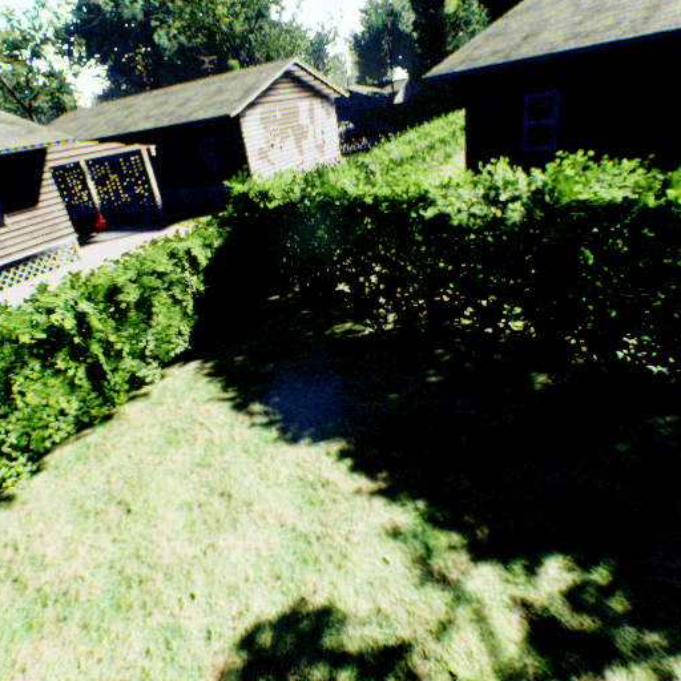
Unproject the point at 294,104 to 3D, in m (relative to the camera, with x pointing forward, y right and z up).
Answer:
(23.35, -2.70, 13.63)

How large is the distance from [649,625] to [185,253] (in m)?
8.05

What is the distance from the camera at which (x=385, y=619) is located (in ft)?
13.4

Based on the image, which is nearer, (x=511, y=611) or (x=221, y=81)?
(x=511, y=611)

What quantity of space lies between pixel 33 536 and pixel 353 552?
397 centimetres

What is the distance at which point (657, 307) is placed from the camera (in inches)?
192

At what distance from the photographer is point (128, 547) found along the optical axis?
496cm

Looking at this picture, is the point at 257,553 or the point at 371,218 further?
the point at 371,218

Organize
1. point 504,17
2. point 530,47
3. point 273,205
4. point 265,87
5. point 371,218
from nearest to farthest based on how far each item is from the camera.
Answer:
point 371,218, point 273,205, point 530,47, point 504,17, point 265,87

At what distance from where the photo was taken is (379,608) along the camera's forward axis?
13.7 feet

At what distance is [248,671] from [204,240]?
703cm

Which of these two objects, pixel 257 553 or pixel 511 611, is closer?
pixel 511 611

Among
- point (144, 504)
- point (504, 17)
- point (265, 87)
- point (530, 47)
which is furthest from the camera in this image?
point (265, 87)

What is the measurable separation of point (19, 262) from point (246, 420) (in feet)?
43.7

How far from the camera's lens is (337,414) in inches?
259

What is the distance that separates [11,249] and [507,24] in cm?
1851

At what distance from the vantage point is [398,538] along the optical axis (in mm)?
4748

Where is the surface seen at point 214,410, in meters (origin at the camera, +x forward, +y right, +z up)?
(7.00, -2.10, -1.13)

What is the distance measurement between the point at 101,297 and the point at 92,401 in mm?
1656

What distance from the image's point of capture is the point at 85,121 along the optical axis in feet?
87.5

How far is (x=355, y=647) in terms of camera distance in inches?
154

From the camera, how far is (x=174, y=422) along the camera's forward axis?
684 cm

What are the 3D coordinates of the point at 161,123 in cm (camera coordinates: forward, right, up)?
(2063, -932, 1131)
